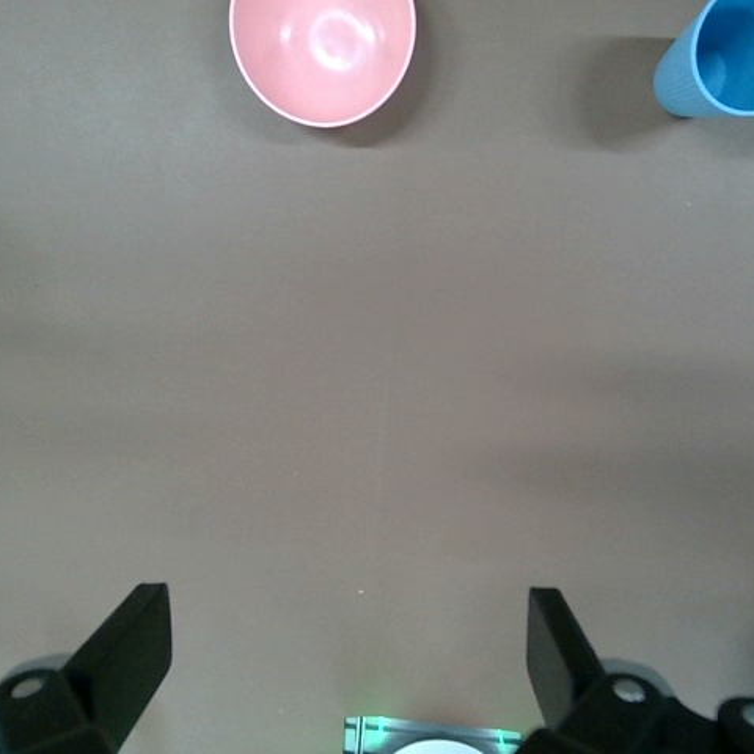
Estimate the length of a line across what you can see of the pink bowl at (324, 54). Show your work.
Actual size ≈ 12.6 cm
Edge pixels: (237, 64), (409, 64)
Size in pixels = 409 − 237 = 172 px
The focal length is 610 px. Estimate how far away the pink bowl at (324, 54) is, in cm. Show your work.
Depth = focal length × actual size / size in pixels = 610 × 12.6 / 172 = 44.7 cm
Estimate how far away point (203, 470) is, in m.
0.592
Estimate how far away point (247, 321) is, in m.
0.549
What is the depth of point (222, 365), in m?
0.562
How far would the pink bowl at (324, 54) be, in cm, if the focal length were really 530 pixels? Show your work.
Depth = focal length × actual size / size in pixels = 530 × 12.6 / 172 = 38.8 cm
